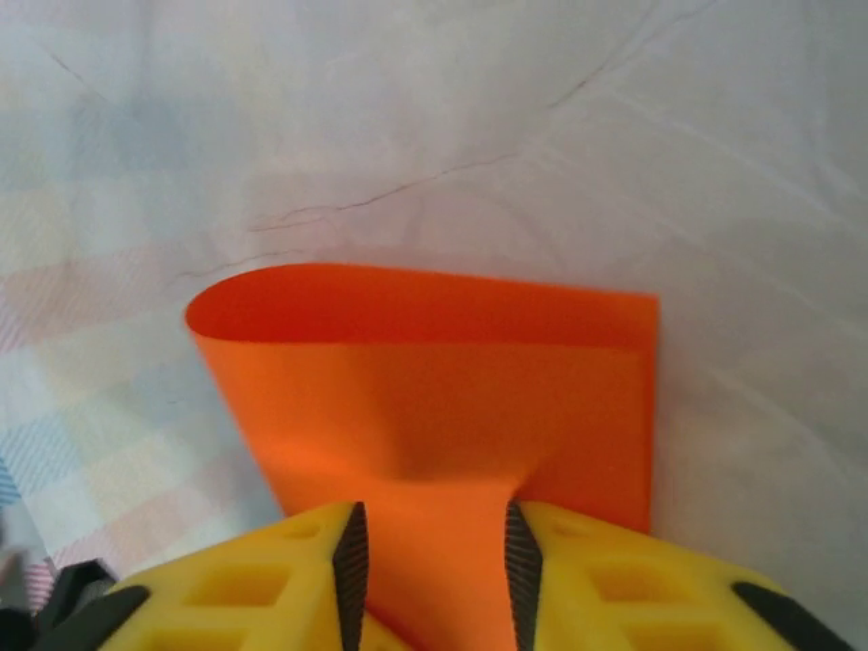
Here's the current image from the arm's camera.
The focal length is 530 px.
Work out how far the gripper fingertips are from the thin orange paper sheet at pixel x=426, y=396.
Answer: The thin orange paper sheet at pixel x=426, y=396 is 23 mm away.
